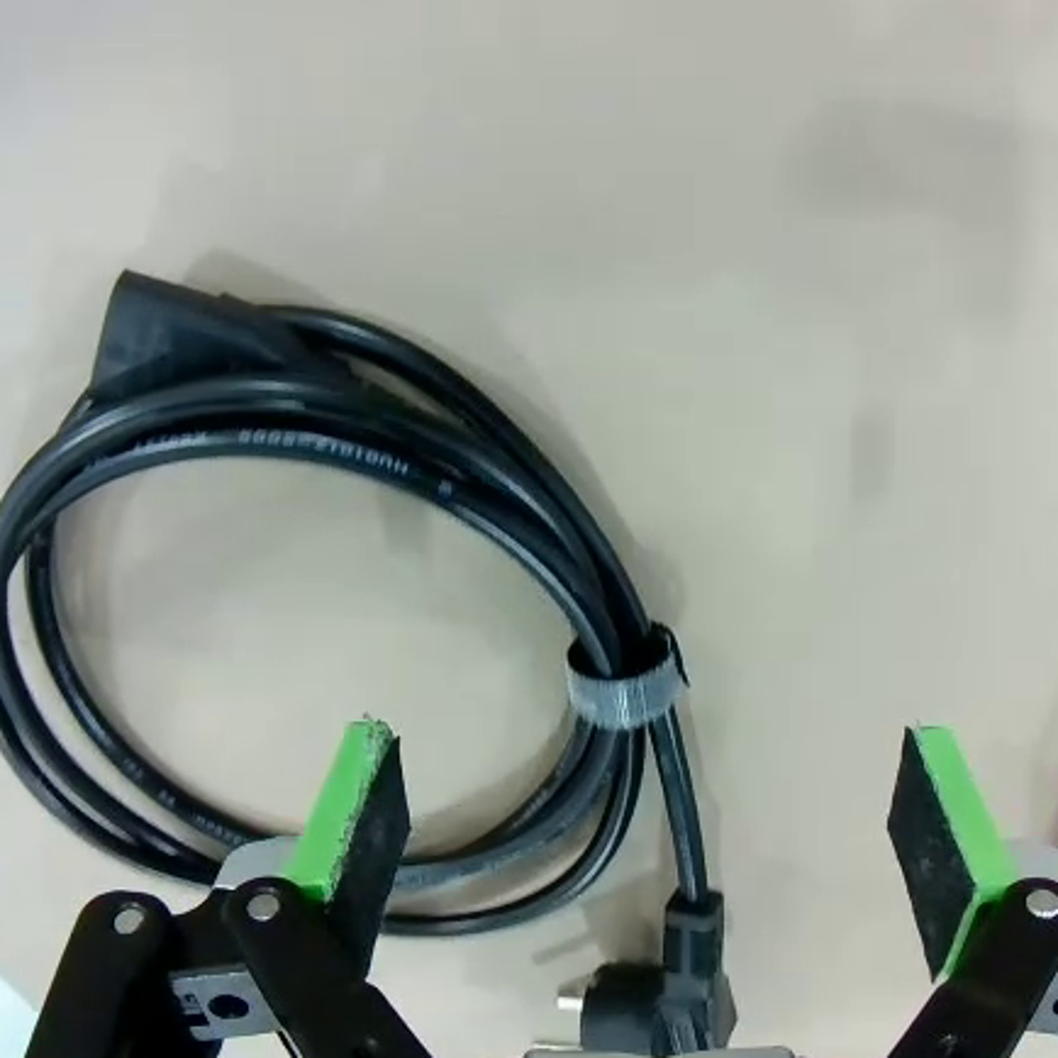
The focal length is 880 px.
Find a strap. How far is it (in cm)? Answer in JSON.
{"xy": [622, 695], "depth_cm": 16.5}
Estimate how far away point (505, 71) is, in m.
0.140
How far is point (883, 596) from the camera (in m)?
0.187
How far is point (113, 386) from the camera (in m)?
0.131
